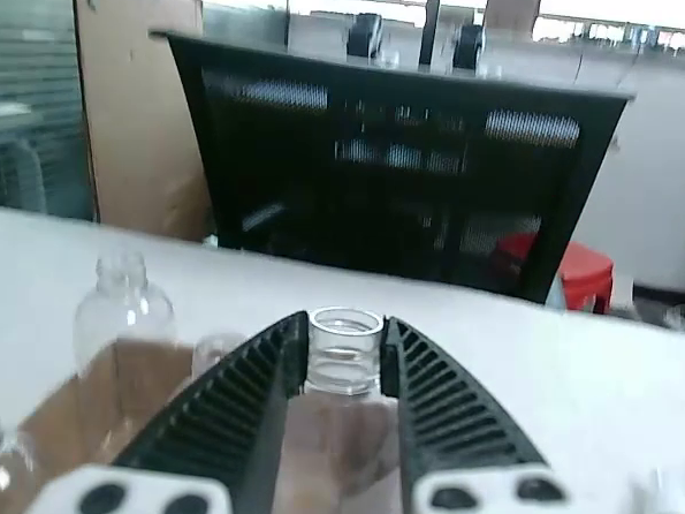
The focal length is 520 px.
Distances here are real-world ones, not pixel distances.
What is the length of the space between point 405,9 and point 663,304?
155.5 centimetres

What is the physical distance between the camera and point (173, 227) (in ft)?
4.358

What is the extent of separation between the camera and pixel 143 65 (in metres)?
1.074

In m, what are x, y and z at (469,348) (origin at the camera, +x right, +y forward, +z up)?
(0.095, 0.394, -0.069)

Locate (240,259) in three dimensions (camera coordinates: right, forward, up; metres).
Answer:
(-0.097, 0.496, -0.003)

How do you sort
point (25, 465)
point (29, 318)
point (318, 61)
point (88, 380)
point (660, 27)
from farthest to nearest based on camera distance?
1. point (660, 27)
2. point (318, 61)
3. point (29, 318)
4. point (88, 380)
5. point (25, 465)

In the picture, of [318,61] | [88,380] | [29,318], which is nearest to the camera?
[88,380]

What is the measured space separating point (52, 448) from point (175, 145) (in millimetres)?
1147

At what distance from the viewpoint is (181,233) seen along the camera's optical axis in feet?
4.487

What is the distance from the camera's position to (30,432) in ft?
0.724

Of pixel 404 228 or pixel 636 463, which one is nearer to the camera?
pixel 636 463

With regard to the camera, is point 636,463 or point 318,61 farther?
point 318,61

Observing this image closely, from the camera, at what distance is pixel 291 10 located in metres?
2.025

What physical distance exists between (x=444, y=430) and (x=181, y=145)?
4.347 feet

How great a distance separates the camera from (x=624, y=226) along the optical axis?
6.635ft

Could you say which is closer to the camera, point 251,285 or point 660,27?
point 251,285

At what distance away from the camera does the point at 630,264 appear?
2.083m

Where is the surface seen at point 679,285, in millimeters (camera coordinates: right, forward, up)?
(1342, 2092, -112)

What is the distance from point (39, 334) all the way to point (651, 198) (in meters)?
2.122

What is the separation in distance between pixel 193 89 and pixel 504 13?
5.267 feet

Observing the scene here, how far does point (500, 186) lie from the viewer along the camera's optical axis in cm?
59.5

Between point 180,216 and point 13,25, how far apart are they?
578mm

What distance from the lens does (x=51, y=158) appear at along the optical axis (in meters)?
1.014
